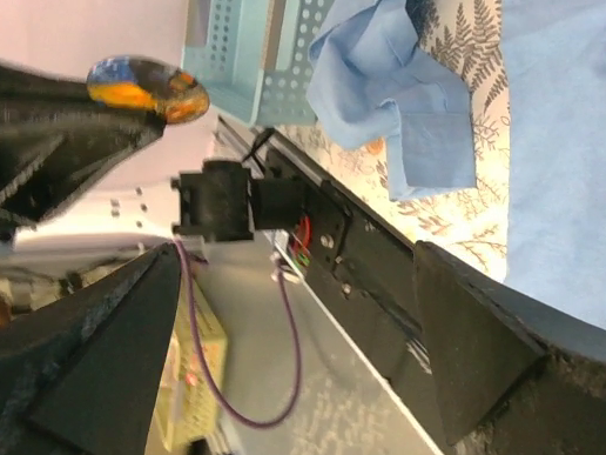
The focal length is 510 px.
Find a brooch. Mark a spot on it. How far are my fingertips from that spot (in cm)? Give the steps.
Where the fingertips would meet: at (295, 251), depth ≈ 14.9 cm
Brooch: at (148, 89), depth ≈ 18.6 cm
Ahead = object depth - fingertip depth = 18.6 - 14.9 = 3.7 cm
Right of the fingertips ≈ -5.4 cm
Down from the fingertips ≈ -5.5 cm
Total distance = √(ahead² + right² + down²) = √(3.7² + (-5.4)² + (-5.5)²) = 8.5 cm
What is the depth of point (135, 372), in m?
0.11
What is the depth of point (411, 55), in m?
0.44
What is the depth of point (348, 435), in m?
0.53
